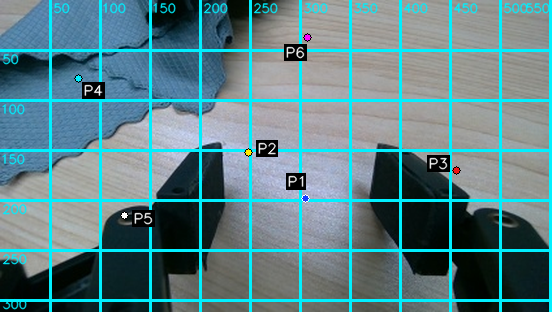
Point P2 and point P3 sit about 8.5 centimetres from each other.
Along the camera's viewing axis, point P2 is 11.7 centimetres out.
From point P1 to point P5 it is 6.3 centimetres.
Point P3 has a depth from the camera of 11.3 centimetres.
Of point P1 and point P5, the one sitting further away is point P1.
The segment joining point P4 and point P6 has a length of 11.8 centimetres.
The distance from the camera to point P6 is 15.2 centimetres.
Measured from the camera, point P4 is 13.7 centimetres away.
